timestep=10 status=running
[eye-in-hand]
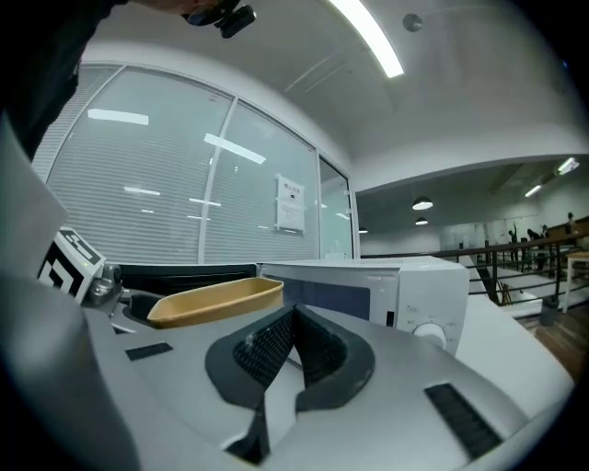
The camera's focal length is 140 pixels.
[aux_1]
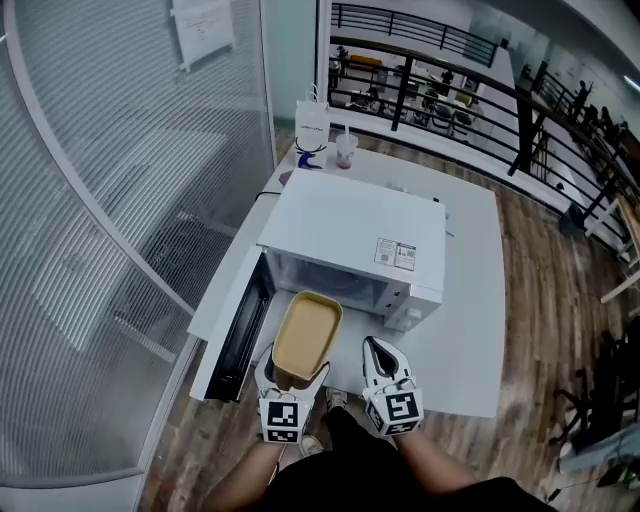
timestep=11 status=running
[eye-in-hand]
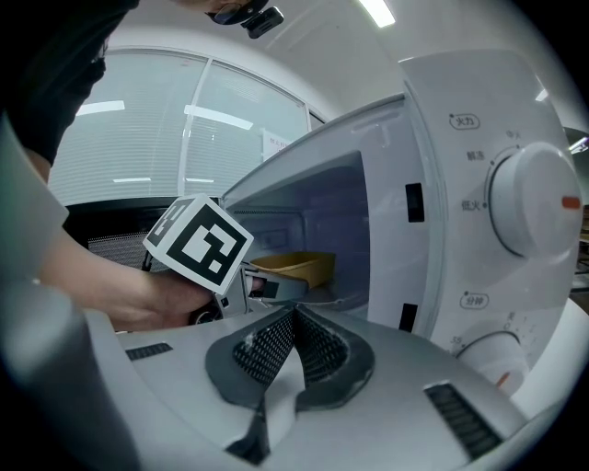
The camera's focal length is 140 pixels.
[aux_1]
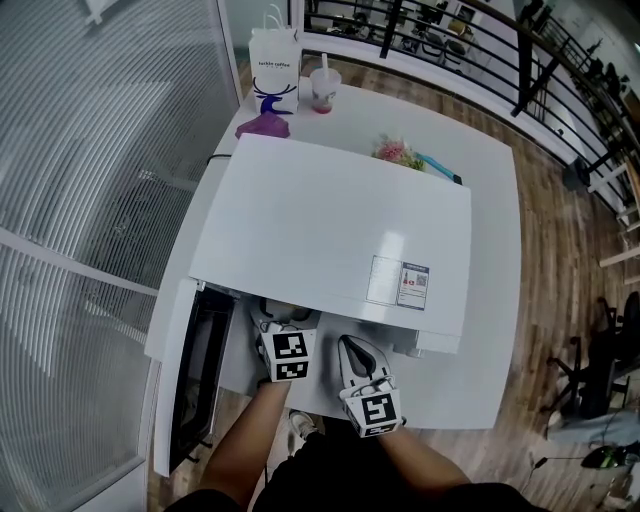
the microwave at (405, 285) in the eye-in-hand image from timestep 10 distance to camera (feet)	0.4
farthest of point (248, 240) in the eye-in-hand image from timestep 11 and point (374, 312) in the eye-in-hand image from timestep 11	point (248, 240) in the eye-in-hand image from timestep 11
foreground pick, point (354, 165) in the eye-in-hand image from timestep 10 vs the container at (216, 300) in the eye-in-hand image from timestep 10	container at (216, 300) in the eye-in-hand image from timestep 10
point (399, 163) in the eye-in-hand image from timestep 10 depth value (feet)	5.5
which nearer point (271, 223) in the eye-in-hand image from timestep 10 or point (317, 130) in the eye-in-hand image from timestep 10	point (271, 223) in the eye-in-hand image from timestep 10
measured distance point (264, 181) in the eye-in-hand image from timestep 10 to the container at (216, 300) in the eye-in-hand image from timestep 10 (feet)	3.2
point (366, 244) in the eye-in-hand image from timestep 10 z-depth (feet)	14.5
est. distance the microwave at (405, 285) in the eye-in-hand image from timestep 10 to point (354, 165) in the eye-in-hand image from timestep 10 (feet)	8.7
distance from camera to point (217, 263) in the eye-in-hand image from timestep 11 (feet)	0.3
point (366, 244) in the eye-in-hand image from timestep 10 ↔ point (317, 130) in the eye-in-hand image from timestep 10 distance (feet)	12.8
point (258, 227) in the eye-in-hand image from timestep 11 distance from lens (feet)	1.2
